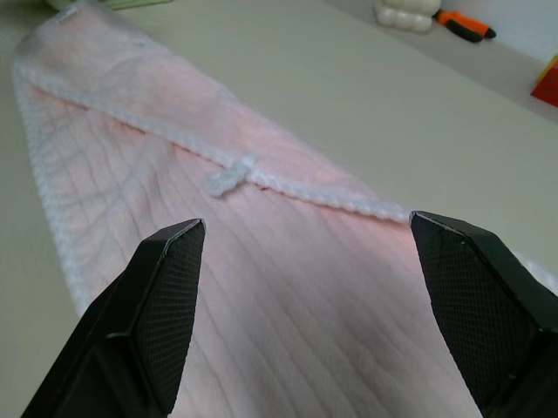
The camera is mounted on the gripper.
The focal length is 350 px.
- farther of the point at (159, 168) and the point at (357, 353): the point at (159, 168)
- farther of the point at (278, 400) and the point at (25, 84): the point at (25, 84)
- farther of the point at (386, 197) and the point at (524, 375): the point at (386, 197)
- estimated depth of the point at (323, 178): 0.248 metres
